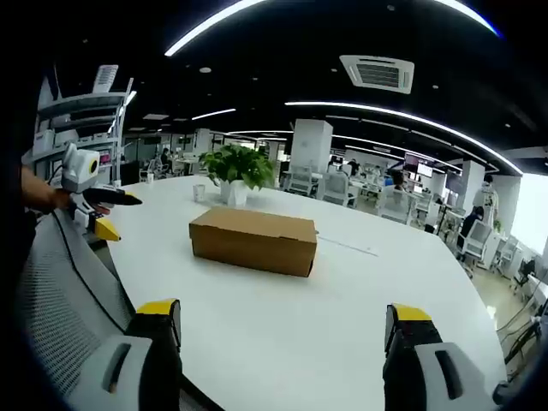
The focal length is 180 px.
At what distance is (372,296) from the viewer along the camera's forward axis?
0.340 metres

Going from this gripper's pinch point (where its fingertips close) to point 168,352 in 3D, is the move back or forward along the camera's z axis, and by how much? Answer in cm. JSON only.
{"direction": "back", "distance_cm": 7.5}

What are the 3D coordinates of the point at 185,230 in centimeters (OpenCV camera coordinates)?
(-31.9, 3.4, 53.5)

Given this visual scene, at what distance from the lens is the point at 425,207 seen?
12.393 ft

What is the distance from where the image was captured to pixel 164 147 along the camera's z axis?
5.162 meters

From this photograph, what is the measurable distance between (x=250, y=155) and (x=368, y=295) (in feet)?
2.468

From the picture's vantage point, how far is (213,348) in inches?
7.74

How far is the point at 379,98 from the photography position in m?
2.794

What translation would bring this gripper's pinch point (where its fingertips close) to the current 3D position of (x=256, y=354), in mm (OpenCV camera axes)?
(-47, 133, 72)

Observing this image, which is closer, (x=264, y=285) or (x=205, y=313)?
(x=205, y=313)

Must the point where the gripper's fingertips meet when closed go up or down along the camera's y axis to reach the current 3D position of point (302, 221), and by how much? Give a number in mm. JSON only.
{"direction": "up", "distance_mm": 53}

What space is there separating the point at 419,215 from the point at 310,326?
5270mm

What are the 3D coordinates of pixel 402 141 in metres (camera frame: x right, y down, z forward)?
(4.166, -2.743, 4.844)

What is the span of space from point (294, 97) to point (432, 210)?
4583 mm

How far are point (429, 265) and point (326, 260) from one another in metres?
0.412

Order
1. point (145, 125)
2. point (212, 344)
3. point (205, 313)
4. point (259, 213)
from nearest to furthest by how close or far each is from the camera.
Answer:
point (212, 344) → point (205, 313) → point (259, 213) → point (145, 125)

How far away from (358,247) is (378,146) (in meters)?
6.299

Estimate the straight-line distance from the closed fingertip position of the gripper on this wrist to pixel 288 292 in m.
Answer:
0.234

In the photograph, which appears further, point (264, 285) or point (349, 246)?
point (349, 246)

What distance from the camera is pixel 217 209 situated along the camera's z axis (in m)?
0.502

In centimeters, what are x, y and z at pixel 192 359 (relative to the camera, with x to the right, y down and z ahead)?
(-12.2, 18.8, 16.8)

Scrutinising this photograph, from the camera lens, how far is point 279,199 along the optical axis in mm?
1093

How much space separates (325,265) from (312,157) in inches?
221.91

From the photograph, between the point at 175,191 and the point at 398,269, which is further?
the point at 175,191

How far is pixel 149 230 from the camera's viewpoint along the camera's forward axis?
49.1 cm

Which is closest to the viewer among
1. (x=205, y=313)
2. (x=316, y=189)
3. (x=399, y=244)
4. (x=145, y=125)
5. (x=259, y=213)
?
(x=205, y=313)

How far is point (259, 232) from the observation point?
1.271ft
